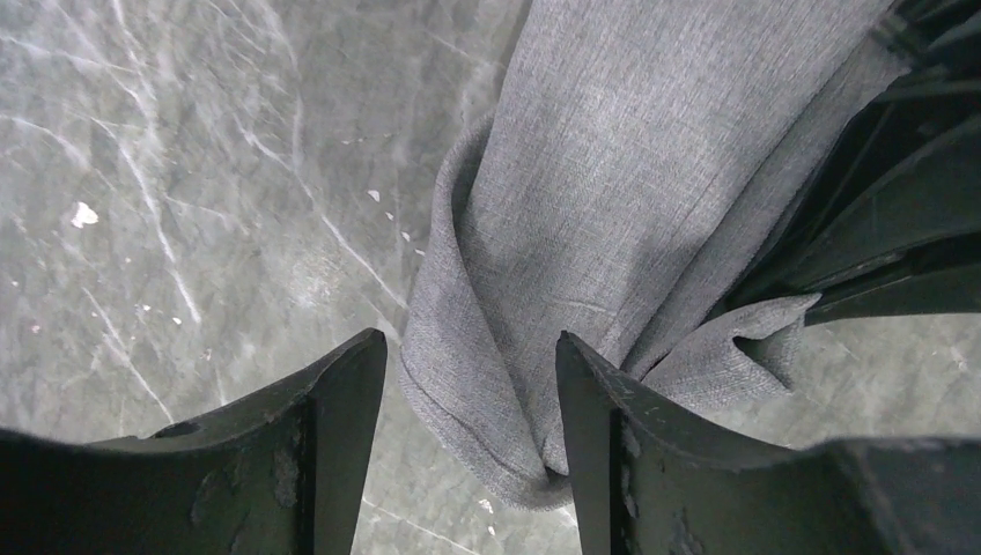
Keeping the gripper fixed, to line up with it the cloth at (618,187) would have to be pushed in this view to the left.
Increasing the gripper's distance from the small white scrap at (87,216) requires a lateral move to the right.
